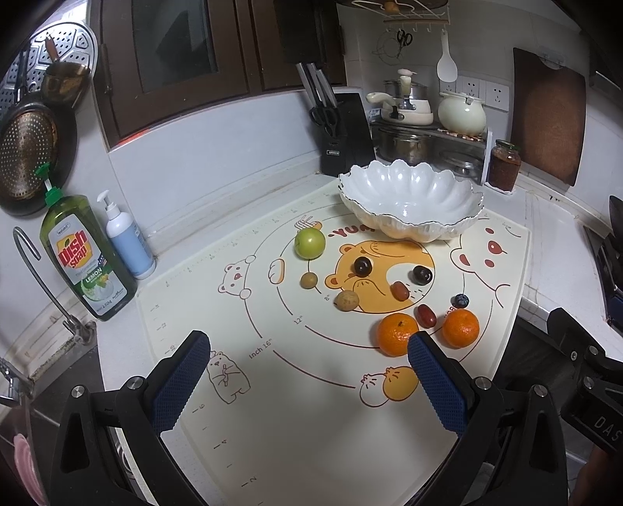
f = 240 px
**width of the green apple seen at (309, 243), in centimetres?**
Around 5.0 centimetres across.

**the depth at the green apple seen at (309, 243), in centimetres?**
Estimated at 35.4 centimetres.

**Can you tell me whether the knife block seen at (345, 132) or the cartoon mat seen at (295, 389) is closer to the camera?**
Going with the cartoon mat.

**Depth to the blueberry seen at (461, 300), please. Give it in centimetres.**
Estimated at 26.4 centimetres.

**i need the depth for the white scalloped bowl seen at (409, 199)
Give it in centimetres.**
It's about 48.3 centimetres away.

